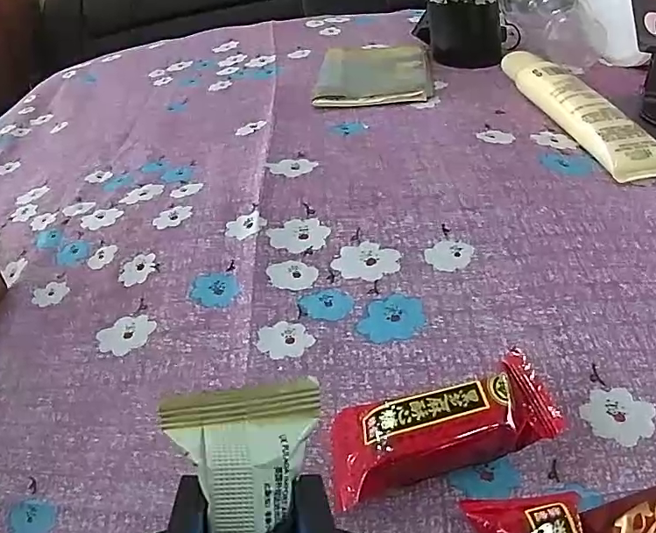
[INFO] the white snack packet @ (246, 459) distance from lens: 4 inches
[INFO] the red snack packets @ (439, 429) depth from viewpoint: 6 inches
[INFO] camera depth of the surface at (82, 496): 6 inches
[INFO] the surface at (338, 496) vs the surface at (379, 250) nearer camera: the surface at (338, 496)
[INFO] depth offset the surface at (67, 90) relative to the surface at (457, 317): 13 inches
